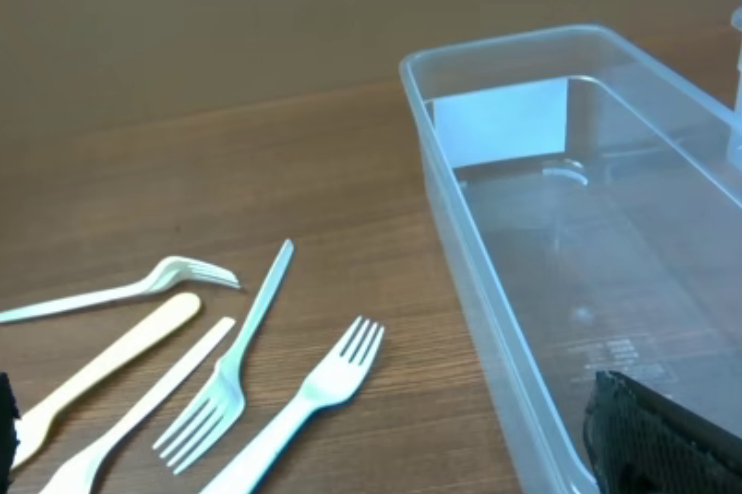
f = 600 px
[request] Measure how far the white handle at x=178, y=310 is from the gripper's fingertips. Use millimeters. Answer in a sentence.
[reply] The Euclidean distance from the gripper fingertips to the white handle at x=178, y=310 is 284 millimeters.
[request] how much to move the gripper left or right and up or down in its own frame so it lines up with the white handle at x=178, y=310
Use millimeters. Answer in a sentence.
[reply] To line the gripper up with the white handle at x=178, y=310 in its own frame, it should move 77 millimeters left and 155 millimeters down.
